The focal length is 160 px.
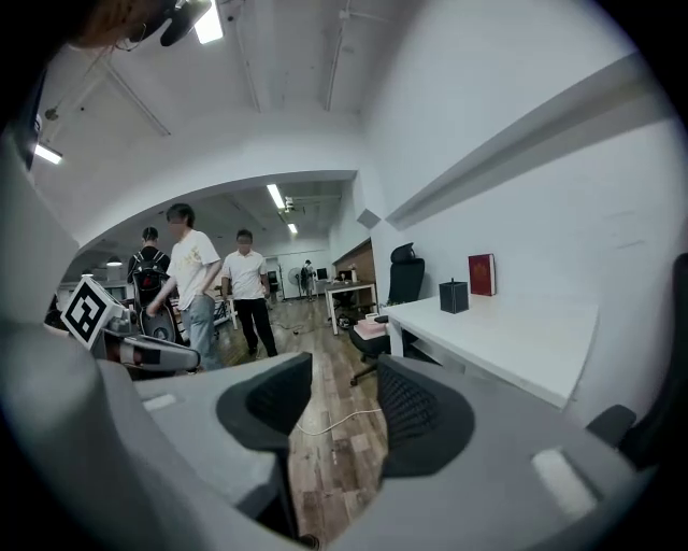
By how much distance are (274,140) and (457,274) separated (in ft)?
7.83

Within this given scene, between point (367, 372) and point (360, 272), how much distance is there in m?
2.37

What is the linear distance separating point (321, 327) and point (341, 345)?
0.93 meters

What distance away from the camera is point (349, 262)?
13.860 feet

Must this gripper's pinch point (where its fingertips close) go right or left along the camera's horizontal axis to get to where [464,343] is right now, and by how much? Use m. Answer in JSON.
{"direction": "right", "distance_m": 0.322}

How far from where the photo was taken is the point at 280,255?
18.694ft

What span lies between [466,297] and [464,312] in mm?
63

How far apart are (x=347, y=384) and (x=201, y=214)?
5.89 m

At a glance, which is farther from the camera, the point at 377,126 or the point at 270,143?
the point at 270,143

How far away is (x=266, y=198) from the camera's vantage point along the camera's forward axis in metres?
4.10

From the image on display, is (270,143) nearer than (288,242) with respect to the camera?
Yes

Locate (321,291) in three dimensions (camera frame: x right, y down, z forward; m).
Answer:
(-0.829, 0.601, 5.630)

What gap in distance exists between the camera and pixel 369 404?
101.7cm

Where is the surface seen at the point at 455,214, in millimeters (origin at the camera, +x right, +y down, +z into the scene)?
(737, -398, 936)

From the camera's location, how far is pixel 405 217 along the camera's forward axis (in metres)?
1.52

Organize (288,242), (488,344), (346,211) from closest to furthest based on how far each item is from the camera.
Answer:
(488,344) < (346,211) < (288,242)

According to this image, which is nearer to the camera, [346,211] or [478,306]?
[478,306]

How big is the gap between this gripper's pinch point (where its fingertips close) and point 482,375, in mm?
419

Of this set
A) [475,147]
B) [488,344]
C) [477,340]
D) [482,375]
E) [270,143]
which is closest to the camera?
[482,375]

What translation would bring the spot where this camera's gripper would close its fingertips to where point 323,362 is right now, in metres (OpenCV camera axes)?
(-0.251, 0.957, 1.612)

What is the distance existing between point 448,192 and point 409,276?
2.339ft

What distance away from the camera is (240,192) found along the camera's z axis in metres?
3.47

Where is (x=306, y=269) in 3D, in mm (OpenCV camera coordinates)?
(-1336, -152, 5514)

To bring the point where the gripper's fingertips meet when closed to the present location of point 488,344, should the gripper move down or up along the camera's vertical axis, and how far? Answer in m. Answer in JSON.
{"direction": "down", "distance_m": 0.126}

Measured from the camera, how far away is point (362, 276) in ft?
10.87

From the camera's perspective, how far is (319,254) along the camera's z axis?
19.045 ft

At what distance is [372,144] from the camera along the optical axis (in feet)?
5.20
